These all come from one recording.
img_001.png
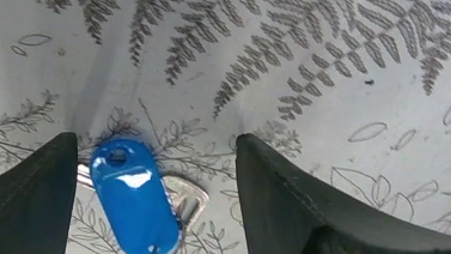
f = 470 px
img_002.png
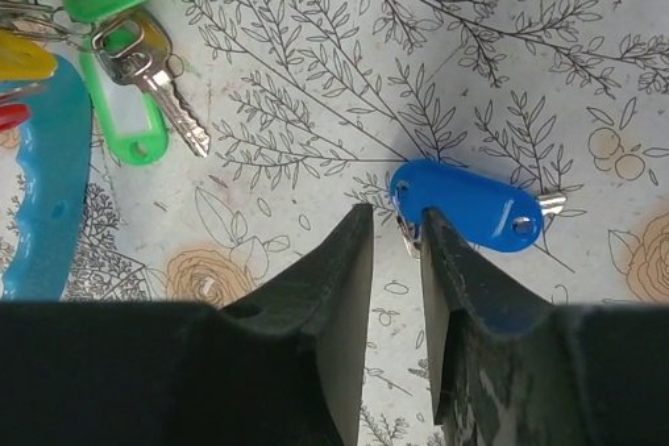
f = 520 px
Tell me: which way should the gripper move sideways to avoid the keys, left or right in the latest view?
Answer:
left
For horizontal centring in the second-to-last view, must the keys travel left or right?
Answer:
right
